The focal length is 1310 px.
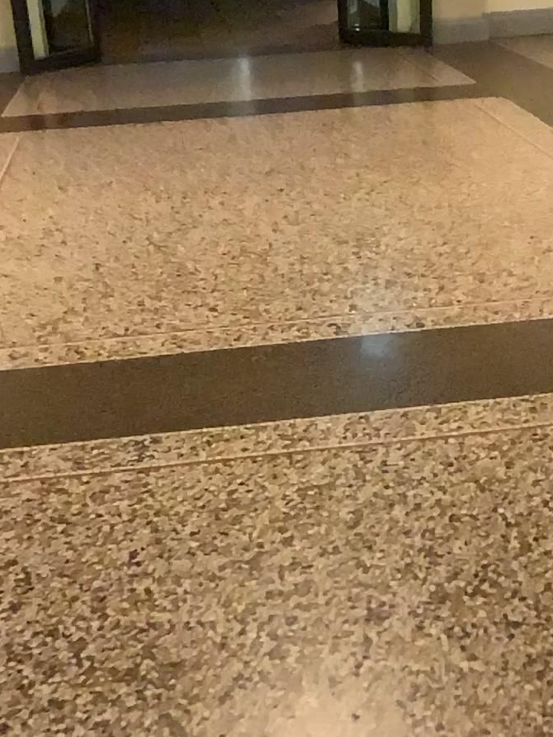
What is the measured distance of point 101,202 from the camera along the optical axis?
4928 mm

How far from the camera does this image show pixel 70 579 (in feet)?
7.95

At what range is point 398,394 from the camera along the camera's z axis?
3.13 m

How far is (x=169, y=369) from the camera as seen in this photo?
3.37 m

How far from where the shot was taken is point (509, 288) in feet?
12.6

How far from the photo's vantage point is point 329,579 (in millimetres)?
2350

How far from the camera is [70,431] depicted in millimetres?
3068

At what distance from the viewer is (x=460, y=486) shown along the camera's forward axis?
2655mm

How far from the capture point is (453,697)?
1987 mm
